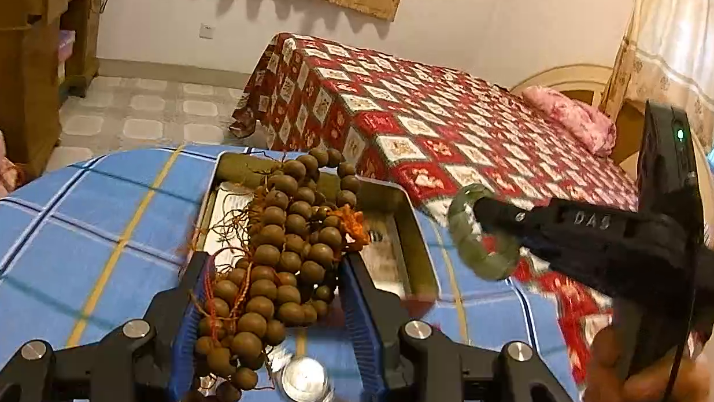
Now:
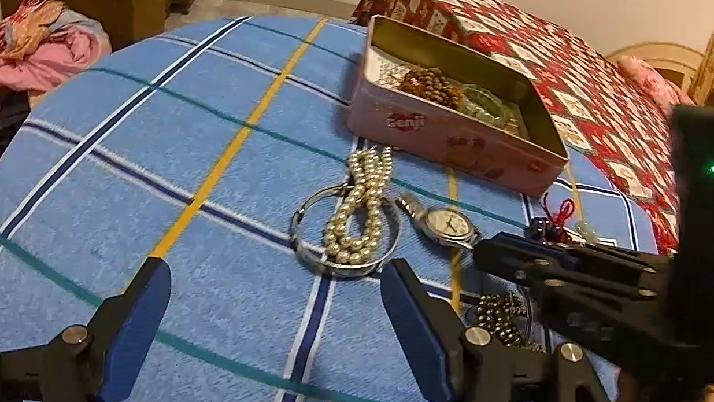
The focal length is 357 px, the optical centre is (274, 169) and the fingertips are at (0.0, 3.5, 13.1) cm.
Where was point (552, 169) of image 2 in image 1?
[424, 307]
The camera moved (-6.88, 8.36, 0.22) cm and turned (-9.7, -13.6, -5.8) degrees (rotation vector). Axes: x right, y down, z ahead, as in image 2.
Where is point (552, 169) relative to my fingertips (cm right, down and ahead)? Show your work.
Same point in image 1: (424, 307)
Lens distortion: too large to triangulate
Depth: about 22.7 cm
Right of the camera: about 22.8 cm
Down from the camera: about 0.0 cm
From the fingertips = (right, down, depth) - fingertips = (22.8, 0.0, 22.7) - (0.0, 3.5, 13.1) = (22.8, -3.5, 9.6) cm
Would the fingertips close on that exact spot? no
